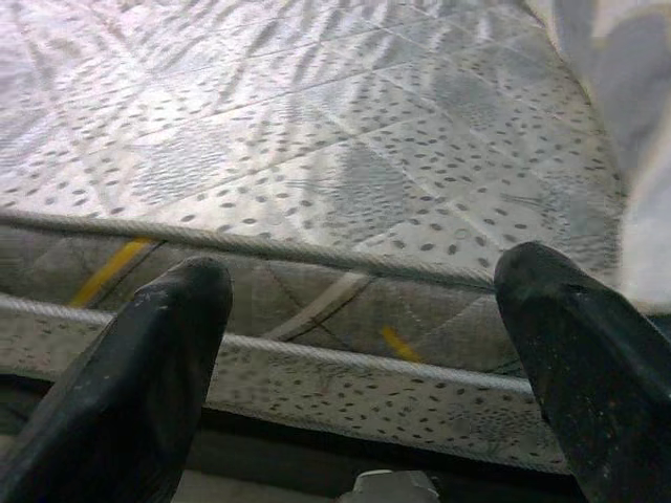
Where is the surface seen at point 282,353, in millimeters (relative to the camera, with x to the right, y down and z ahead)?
(-39, 71, 297)

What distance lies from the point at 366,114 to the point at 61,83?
31.1cm

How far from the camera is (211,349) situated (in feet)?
0.296

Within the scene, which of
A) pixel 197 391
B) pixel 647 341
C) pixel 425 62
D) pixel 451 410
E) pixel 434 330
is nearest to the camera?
pixel 647 341

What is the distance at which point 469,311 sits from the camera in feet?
0.834

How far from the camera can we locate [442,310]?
0.257m

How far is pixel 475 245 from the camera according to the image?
269 mm

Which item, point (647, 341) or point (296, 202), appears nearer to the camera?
point (647, 341)

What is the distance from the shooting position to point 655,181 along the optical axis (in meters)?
0.227

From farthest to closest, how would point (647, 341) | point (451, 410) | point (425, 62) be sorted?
point (425, 62) → point (451, 410) → point (647, 341)

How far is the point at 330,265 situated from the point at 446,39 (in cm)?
39.2

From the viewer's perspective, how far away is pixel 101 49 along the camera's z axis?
491mm

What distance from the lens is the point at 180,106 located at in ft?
1.284

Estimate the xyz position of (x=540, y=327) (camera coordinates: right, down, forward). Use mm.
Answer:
(37, 14, 79)

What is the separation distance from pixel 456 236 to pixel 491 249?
0.023 meters

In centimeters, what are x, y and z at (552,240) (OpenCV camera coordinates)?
(13.8, -0.7, 27.4)

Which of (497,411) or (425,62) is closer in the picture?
(497,411)

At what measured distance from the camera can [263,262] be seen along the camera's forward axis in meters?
0.268

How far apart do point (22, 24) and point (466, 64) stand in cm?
56.1

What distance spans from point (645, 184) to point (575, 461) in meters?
0.218

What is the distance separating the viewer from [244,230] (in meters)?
0.278

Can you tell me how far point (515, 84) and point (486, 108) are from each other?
67 millimetres

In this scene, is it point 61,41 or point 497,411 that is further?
point 61,41
